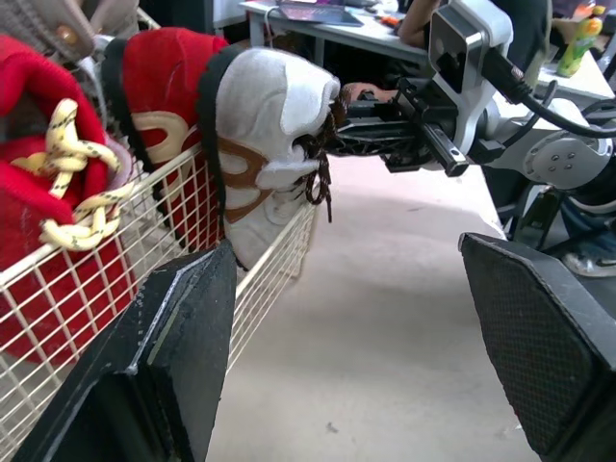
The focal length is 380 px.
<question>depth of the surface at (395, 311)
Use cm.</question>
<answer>34.1 cm.</answer>
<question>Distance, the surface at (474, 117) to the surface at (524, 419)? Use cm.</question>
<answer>22.4 cm.</answer>
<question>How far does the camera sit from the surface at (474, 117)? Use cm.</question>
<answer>25.6 cm.</answer>
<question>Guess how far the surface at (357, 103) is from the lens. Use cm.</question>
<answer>28.2 cm.</answer>
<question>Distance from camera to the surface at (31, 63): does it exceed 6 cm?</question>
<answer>Yes.</answer>
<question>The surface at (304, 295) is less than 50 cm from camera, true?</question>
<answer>Yes.</answer>
